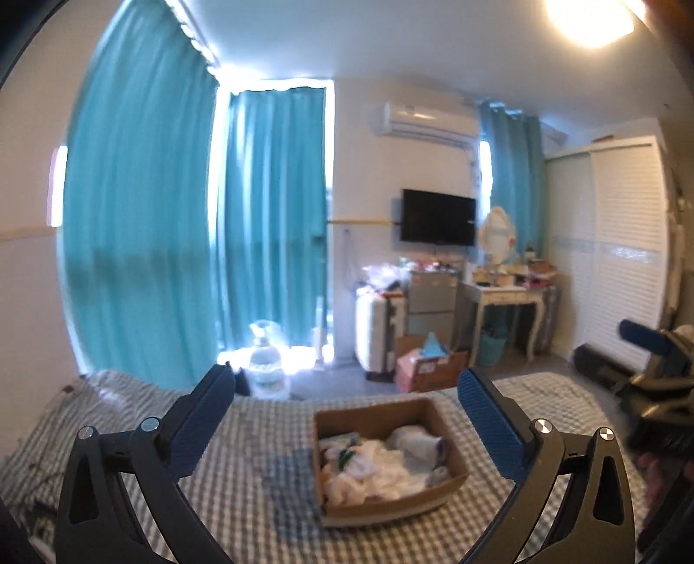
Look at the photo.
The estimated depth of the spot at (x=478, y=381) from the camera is 0.09 meters.
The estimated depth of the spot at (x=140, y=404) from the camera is 0.49 meters.
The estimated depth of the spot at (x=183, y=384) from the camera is 1.32 meters.
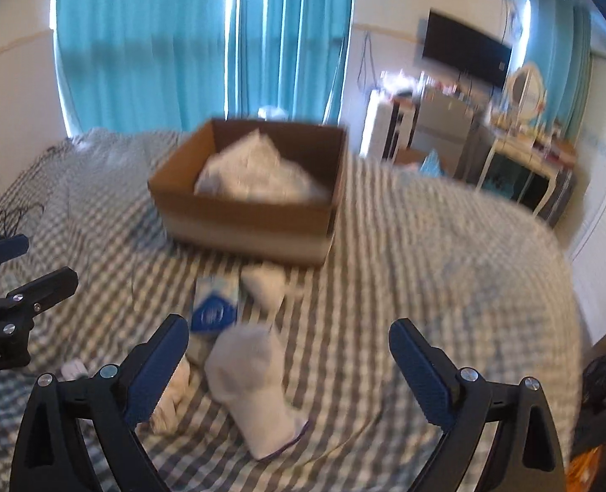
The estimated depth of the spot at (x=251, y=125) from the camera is 0.37 meters.
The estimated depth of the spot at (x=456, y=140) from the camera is 1.44 meters.
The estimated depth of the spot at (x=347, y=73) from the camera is 1.64 meters.
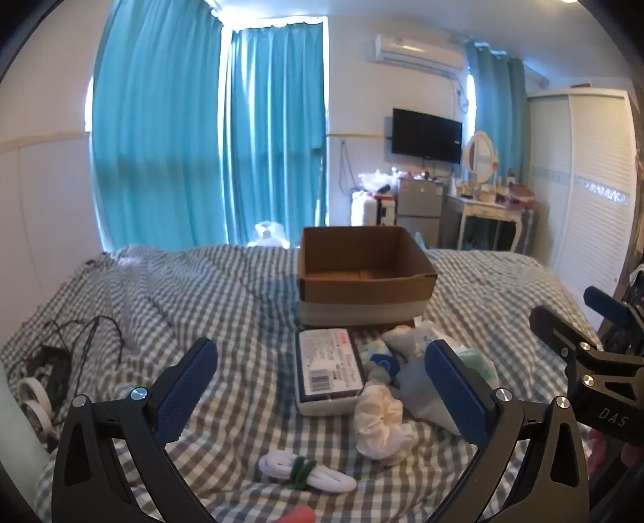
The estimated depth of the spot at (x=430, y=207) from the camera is 1.81 meters.
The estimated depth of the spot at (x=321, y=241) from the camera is 0.51 meters.
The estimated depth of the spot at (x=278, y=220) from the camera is 2.29 meters.
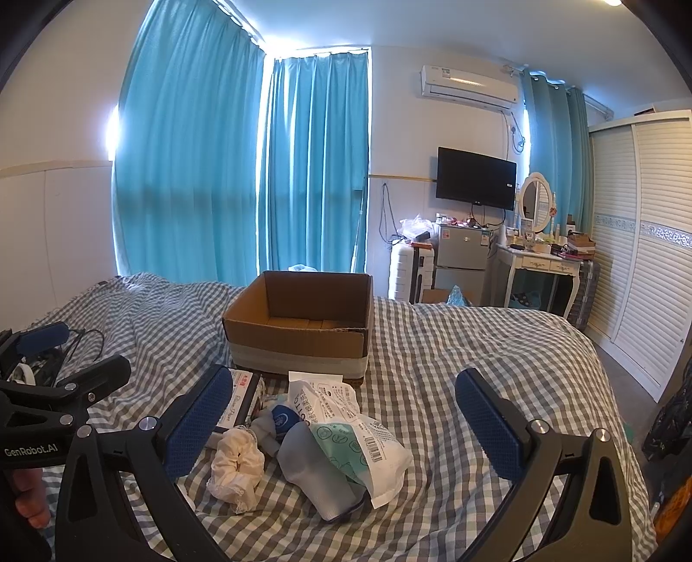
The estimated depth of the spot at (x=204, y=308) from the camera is 0.59 meters.
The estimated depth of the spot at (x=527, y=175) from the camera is 1.75 meters.
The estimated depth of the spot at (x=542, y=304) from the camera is 1.96 meters.
